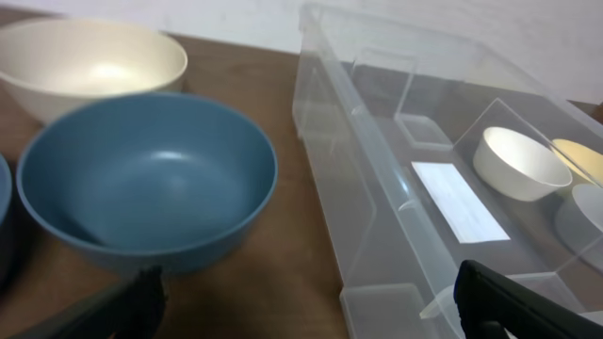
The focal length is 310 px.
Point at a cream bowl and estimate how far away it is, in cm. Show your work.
Position in the image: (518, 165)
Edge pixels: (478, 147), (560, 187)
Apparent size = sqrt((560 - 478)**2 + (187 - 147)**2) = 91 px
Actual size ~ 10.1 cm
Depth = focal length * actual size / apparent size = 310 * 10.1 / 91 = 34.4 cm
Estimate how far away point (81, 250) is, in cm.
16.5
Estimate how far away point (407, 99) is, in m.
0.46
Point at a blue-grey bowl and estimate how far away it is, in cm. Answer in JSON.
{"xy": [147, 172], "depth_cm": 28.5}
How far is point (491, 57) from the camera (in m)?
0.39
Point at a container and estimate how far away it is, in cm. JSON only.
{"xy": [405, 88], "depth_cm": 44.6}
